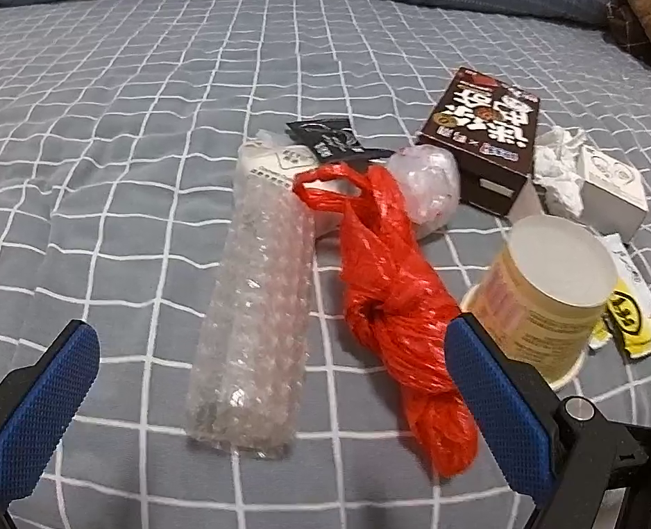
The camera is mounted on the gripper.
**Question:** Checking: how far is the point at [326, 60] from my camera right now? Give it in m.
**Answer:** 0.487m

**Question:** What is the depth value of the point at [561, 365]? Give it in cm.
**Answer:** 19.5cm

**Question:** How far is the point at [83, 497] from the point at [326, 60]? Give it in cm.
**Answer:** 50.7cm

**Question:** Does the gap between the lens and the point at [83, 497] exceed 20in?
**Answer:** nope

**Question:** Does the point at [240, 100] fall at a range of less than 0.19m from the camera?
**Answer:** nope

